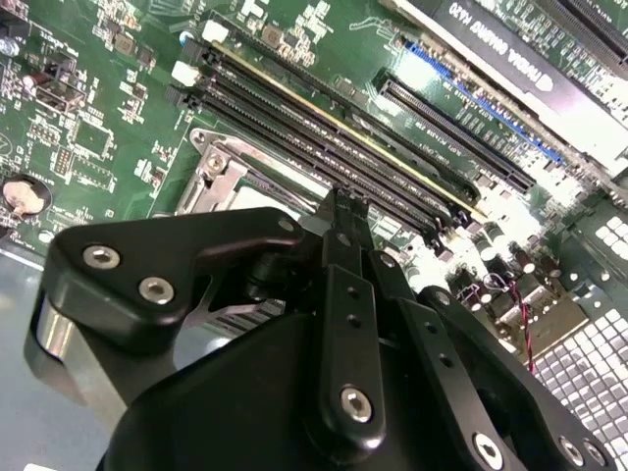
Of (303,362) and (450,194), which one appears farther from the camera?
(450,194)

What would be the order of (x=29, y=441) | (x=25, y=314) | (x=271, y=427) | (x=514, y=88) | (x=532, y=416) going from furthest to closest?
(x=29, y=441), (x=25, y=314), (x=514, y=88), (x=532, y=416), (x=271, y=427)

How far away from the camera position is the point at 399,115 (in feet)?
0.585

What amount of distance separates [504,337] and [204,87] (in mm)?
207

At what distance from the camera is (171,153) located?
19.2 cm

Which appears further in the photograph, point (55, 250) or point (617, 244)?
point (617, 244)

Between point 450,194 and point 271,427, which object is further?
point 450,194

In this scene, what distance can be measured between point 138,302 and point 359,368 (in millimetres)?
42

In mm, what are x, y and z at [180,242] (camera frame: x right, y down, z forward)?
(-30, 2, 87)

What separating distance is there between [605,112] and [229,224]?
0.109m

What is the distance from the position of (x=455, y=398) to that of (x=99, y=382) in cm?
6.5

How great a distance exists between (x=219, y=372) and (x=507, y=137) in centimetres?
17.3

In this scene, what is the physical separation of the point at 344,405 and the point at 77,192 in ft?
0.654

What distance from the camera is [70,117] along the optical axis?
0.603 ft

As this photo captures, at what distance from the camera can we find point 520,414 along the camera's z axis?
0.286ft

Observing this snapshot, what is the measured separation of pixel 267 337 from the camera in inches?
3.17

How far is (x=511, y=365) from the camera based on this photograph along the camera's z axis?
0.325ft

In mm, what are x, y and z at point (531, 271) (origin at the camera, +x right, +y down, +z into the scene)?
(119, 21, 210)

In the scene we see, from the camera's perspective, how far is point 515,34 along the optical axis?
0.099 metres

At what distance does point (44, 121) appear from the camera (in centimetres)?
18.5

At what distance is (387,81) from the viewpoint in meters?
0.161

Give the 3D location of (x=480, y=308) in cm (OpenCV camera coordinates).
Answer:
(10.3, 4.7, 23.8)

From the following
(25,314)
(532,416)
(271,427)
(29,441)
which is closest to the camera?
(271,427)
